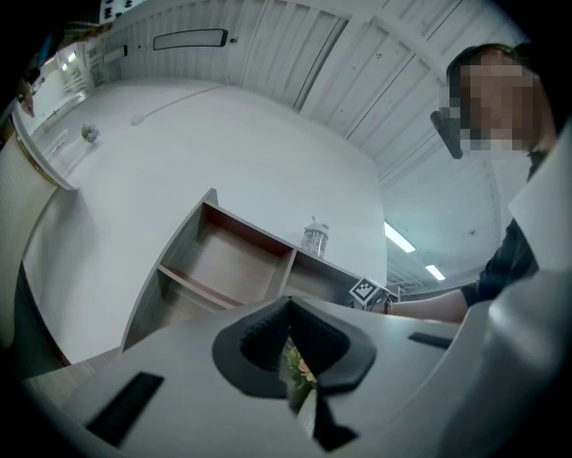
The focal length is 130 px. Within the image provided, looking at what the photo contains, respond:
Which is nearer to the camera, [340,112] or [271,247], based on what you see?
[271,247]

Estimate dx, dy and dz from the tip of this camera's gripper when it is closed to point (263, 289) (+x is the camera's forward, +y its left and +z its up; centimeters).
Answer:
(32.4, 8.5, -15.3)

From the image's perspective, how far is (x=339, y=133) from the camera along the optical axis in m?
1.341

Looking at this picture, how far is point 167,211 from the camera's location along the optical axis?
413 mm

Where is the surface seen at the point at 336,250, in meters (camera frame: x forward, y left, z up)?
(0.615, -0.241, -0.100)

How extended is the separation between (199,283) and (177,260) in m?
0.099

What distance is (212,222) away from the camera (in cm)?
44.6

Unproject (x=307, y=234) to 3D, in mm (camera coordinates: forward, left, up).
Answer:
(494, -82, -21)

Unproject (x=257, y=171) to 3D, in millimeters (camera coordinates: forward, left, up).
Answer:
(641, 141, 292)

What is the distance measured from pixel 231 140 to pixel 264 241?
0.656 meters

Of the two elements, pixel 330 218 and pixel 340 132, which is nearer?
pixel 330 218

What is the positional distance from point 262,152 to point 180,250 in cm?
65.9

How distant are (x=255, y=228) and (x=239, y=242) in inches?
4.87

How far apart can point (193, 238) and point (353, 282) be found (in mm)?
597

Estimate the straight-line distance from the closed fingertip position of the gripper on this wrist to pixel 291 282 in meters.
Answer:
0.401

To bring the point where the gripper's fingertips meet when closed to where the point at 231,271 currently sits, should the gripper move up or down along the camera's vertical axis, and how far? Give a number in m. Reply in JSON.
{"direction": "down", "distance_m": 0.089}

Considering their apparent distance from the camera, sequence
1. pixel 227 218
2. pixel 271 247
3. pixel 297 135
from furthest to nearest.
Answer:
pixel 297 135, pixel 271 247, pixel 227 218

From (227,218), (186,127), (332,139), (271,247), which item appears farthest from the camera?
(332,139)

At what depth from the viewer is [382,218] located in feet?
2.969

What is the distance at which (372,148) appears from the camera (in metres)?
1.335

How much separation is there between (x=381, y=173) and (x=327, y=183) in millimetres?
1348

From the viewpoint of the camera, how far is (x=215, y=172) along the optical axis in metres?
0.554

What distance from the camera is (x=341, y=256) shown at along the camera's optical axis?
61.2 cm

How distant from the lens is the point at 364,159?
50.19 inches

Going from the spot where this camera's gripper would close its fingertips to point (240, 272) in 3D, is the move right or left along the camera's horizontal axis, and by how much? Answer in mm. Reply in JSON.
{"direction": "left", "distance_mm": 161}

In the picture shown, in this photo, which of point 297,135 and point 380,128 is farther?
point 380,128

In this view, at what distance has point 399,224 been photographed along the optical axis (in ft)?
6.740
